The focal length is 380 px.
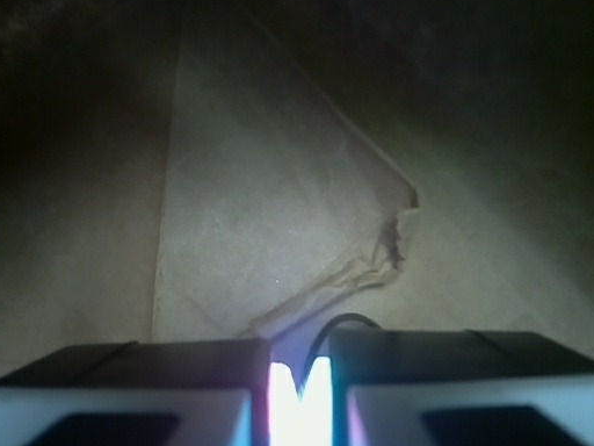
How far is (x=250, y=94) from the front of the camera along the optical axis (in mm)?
93

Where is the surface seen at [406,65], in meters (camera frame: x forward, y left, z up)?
(0.091, -0.026, 0.037)

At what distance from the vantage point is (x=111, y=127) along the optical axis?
9.0cm

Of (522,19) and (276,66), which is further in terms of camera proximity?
(276,66)

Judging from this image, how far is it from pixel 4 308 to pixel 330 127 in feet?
0.28

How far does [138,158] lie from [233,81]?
29 millimetres

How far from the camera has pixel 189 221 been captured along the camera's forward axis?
87 millimetres

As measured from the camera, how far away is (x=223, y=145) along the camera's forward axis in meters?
0.09

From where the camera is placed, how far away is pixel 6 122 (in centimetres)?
8.8

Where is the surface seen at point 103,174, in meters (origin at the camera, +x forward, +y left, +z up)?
(0.088, 0.045, 0.011)

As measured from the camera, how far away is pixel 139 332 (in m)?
0.08

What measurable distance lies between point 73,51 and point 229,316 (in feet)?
0.25

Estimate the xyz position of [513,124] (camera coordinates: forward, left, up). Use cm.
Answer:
(8.5, -4.9, 2.2)

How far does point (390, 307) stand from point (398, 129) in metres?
0.04

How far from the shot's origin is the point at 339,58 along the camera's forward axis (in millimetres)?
93

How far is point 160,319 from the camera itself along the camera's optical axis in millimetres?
83

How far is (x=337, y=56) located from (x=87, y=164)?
0.214 feet

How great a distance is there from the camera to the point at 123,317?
0.271 feet
